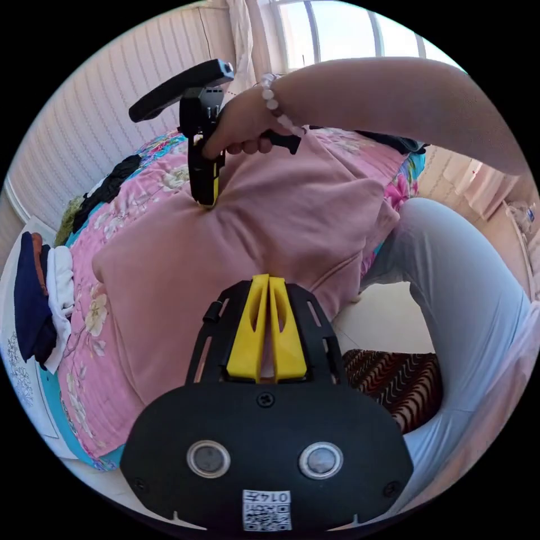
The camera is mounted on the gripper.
What's the depth of the point at (285, 369) in this frame? Say it as you would aloud. six centimetres
how far between the point at (290, 357) and the point at (197, 403)
Say it as you would aloud. four centimetres
How far away from the viewer does the point at (144, 203) sit? Say it as you would aloud. thirty-one centimetres
Depth estimate for the point at (369, 314), please. Say it as you would aloud. sixty-seven centimetres
Determine whether the point at (232, 363) is positioned at a distance of less than 3.2 centimetres from the camera. no
dist the point at (144, 203) to the point at (285, 369)? Say it as you would aloud. forty-nine centimetres
How far away does the point at (236, 319) sit from the point where this was shot? Say it as you would aloud. eight centimetres
